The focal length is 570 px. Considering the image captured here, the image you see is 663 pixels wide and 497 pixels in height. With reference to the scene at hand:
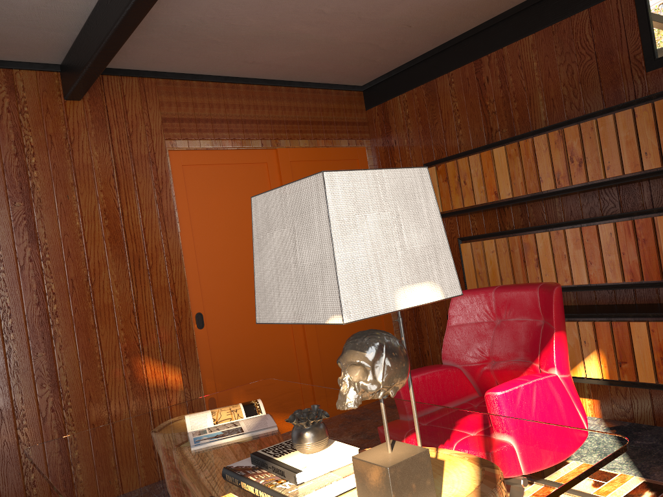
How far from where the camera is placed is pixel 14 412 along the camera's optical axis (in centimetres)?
310

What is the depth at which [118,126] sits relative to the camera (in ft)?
11.7

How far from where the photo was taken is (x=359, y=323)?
458 cm

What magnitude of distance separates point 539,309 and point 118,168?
258cm

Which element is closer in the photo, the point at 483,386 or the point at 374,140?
the point at 483,386

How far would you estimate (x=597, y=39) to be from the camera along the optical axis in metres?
3.22

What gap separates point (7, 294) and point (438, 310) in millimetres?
2903

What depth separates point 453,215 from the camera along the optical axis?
385 centimetres

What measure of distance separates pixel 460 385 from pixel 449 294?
1567 millimetres

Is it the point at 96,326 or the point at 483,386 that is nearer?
the point at 483,386

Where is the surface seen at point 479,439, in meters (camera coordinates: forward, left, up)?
(1.63, -0.42, -0.54)

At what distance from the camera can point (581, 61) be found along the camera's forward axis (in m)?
3.30

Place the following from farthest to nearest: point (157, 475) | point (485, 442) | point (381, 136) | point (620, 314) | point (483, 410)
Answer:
point (381, 136)
point (620, 314)
point (483, 410)
point (157, 475)
point (485, 442)

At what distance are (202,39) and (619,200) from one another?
8.40 feet

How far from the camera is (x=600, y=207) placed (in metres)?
3.31

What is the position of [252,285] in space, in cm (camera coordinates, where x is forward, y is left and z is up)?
(409, 56, -26)

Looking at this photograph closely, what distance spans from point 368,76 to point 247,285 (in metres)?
1.93

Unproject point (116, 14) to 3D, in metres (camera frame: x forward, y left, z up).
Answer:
(2.52, 0.95, 1.03)

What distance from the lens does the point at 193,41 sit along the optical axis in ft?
11.0

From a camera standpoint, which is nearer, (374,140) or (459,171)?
(459,171)

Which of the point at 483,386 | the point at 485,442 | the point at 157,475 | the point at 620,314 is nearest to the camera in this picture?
the point at 485,442

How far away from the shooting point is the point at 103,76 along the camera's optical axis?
356 centimetres

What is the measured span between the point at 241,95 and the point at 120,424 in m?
2.50
